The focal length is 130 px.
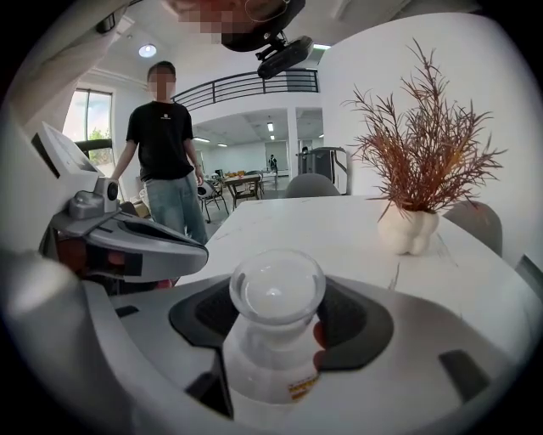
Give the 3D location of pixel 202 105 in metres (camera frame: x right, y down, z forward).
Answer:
(-2.149, -3.201, 2.818)

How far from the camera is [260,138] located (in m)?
4.405

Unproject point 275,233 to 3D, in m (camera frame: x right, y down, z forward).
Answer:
(0.001, 0.043, 0.276)

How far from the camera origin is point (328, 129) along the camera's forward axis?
2.607 metres

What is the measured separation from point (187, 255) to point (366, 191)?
224.0 cm

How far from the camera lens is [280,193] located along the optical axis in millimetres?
3643

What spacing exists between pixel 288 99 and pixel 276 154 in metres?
2.046

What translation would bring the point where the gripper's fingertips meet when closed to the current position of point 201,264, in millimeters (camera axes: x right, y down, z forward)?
(-68, 0, 10)

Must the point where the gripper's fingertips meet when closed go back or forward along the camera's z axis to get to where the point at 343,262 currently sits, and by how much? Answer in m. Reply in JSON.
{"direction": "forward", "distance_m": 0.071}

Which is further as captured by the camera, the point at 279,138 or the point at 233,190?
the point at 279,138

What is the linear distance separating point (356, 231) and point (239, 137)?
17.462ft

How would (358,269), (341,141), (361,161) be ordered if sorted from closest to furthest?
(358,269) → (361,161) → (341,141)

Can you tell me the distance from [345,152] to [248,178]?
6.094 feet

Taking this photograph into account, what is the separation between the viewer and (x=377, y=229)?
0.237 m

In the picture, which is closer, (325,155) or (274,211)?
(274,211)

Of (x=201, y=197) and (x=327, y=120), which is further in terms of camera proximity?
(x=327, y=120)

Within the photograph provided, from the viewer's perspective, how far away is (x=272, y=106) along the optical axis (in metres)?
2.907

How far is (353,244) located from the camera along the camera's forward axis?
0.691 feet

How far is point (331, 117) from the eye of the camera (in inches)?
91.99

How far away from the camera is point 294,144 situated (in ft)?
10.837

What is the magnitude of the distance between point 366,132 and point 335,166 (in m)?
0.769

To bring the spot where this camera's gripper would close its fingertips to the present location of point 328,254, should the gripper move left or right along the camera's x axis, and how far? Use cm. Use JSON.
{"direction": "right", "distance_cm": 9.8}

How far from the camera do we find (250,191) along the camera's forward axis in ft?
7.938

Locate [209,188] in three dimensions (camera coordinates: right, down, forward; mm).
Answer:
(-1101, -426, 1988)

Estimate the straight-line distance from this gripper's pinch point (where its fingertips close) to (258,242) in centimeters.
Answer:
14.6

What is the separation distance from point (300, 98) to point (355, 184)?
2.892 metres

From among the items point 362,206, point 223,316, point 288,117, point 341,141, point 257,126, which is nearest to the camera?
point 223,316
